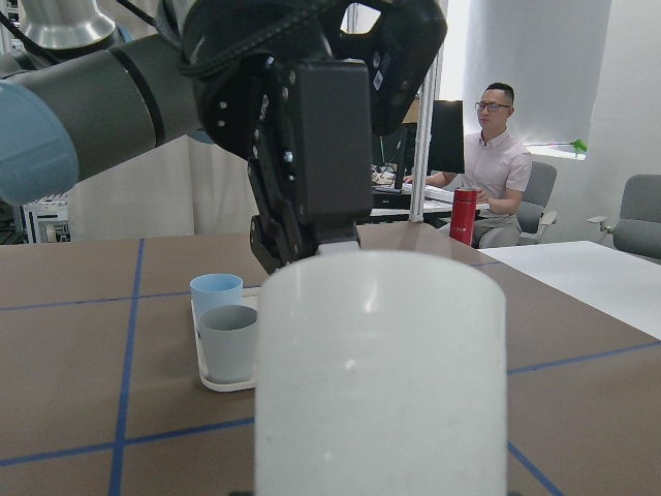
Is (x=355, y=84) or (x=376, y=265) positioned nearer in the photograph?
(x=376, y=265)

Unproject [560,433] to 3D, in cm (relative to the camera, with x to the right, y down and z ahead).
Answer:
(25.9, 21.2, 53.9)

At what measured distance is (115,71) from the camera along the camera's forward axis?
1.052 ft

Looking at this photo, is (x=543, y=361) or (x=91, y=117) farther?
(x=543, y=361)

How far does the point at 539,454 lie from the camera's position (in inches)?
19.90

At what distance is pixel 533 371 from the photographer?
0.663m

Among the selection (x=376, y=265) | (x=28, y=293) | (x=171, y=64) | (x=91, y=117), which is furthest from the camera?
(x=28, y=293)

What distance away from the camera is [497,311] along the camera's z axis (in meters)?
0.158

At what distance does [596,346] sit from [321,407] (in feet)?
2.413

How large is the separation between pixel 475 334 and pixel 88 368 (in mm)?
634

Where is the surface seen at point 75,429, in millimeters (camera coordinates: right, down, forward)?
(-281, 201, 523)

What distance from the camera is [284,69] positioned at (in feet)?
0.745

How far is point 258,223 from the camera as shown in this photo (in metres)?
0.299

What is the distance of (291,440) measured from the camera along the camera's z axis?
0.141 m

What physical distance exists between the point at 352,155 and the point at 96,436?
46.5cm

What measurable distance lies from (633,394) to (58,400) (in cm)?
72.1

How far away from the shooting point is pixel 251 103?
0.268 meters

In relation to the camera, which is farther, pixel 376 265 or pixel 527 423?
pixel 527 423

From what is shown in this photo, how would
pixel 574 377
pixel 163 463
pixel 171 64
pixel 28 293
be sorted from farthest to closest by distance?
pixel 28 293, pixel 574 377, pixel 163 463, pixel 171 64

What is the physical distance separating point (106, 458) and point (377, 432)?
1.496ft

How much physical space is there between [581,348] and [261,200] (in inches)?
25.41

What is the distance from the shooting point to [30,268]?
0.994 metres

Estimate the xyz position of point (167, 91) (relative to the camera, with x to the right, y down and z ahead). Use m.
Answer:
(-0.114, -0.108, 0.333)
